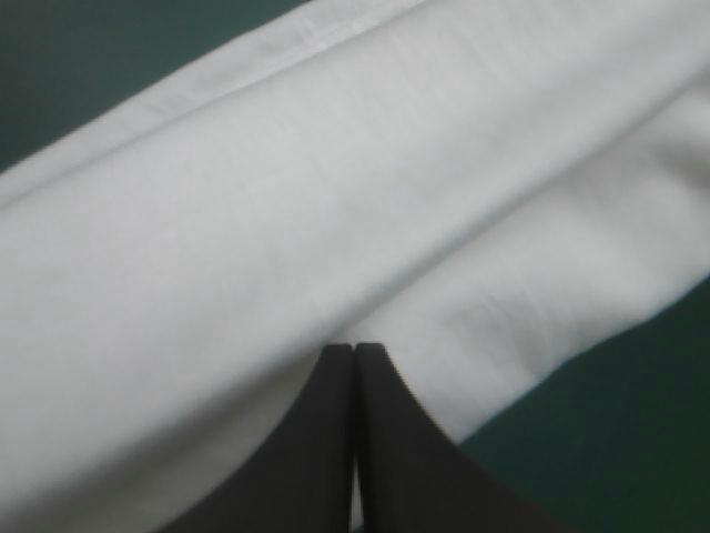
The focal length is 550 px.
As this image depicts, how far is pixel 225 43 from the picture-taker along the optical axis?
156 millimetres

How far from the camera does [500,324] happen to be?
0.158 metres

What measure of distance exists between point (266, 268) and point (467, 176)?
0.214 ft

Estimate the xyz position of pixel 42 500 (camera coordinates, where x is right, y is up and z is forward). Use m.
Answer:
(-0.072, -0.061, 0.130)

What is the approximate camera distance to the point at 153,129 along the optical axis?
147 millimetres

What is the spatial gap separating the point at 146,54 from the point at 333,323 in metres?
0.089

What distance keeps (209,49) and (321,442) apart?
4.63 inches

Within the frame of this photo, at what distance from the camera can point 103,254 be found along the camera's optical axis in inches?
5.46

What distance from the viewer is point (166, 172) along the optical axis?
144 mm

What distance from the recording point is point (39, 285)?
0.135 metres

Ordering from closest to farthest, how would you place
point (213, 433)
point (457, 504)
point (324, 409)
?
point (457, 504), point (324, 409), point (213, 433)

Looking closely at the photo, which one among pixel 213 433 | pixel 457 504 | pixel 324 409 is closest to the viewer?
pixel 457 504

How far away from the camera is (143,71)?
15.0cm

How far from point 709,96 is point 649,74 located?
23 mm

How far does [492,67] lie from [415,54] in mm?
25

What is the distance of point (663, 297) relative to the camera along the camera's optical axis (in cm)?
17.3

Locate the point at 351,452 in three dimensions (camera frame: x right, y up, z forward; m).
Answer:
(0.000, -0.038, 0.097)

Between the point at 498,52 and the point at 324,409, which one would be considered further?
the point at 498,52

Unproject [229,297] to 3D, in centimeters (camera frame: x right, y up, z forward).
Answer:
(-3.2, -1.5, 14.4)

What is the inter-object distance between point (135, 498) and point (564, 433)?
0.119 meters

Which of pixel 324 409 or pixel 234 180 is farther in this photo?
pixel 234 180

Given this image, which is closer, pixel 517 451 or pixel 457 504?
pixel 457 504

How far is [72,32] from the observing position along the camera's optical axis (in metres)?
0.147
